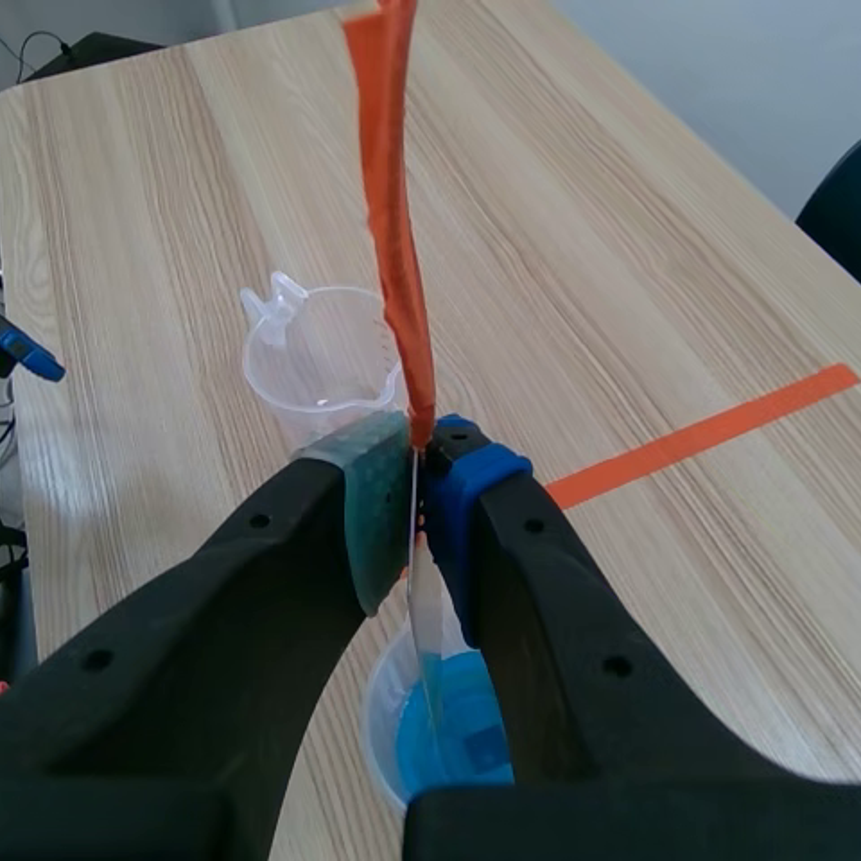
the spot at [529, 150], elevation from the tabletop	0.000 meters
